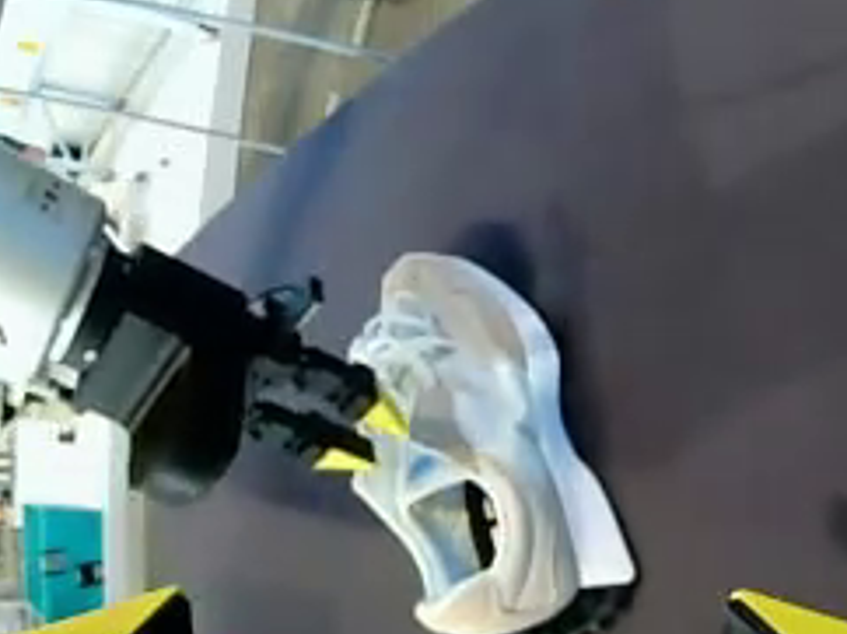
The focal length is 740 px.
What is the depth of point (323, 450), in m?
0.411
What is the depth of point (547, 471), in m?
0.430
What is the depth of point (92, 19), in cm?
329.6
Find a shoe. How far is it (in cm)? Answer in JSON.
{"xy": [460, 387], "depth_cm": 42.2}
